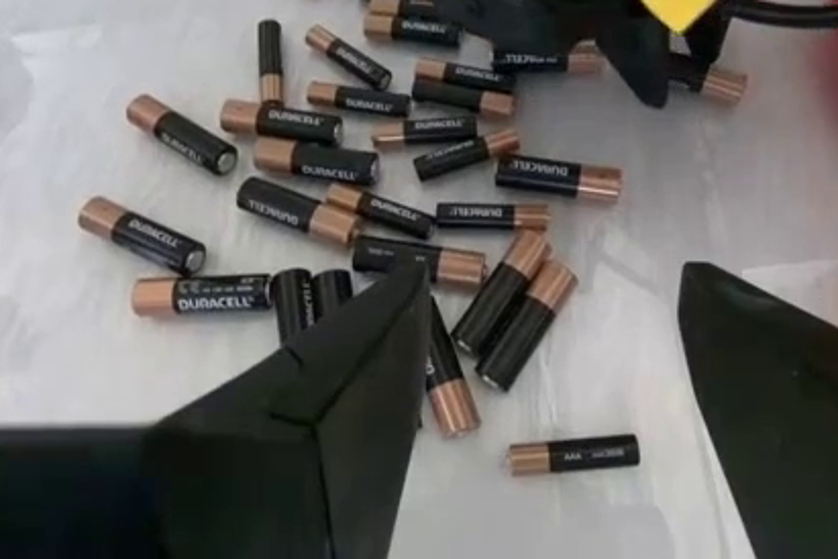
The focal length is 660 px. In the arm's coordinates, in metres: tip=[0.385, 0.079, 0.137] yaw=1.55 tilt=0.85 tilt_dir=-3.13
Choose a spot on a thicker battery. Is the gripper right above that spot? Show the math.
Thicker battery: at (478, 331)
Going straight down, the gripper lands at: (542, 425)
Offset right in the picture ≈ -0.022 m
Offset up in the picture ≈ 0.030 m
Picture right, in the arm's axes = (cos(yaw), sin(yaw)) = (cos(1.55), sin(1.55)) = (0.021, 1.000)
Picture up, in the arm's axes = (-sin(yaw), cos(yaw)) = (-1.000, 0.021)
Move = offset right × picture right + offset up × picture up = -0.022 × (0.021, 1.000) + 0.030 × (-1.000, 0.021) = (-0.030, -0.021) m
New position = tip + move = (0.385, 0.079) + (-0.030, -0.021) = (0.355, 0.058) m
Length of the move = √((-0.030)² + (-0.021)²) = 0.037 m
Lined up (within 0.02 m)? 0.037 ≥ 0.02, so no
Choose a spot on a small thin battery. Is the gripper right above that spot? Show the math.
Small thin battery: at (600, 453)
Going straight down, the gripper lands at: (542, 425)
Offset right in the picture ≈ 0.019 m
Offset up in the picture ≈ -0.011 m
Picture right, in the arm's axes = (cos(yaw), sin(yaw)) = (cos(1.55), sin(1.55)) = (0.021, 1.000)
Picture up, in the arm's axes = (-sin(yaw), cos(yaw)) = (-1.000, 0.021)
Move = offset right × picture right + offset up × picture up = 0.019 × (0.021, 1.000) + (-0.011) × (-1.000, 0.021) = (0.011, 0.019) m
New position = tip + move = (0.385, 0.079) + (0.011, 0.019) = (0.396, 0.098) m
Length of the move = √(0.011² + 0.019²) = 0.022 m
Lined up (within 0.02 m)? 0.022 ≥ 0.02, so no
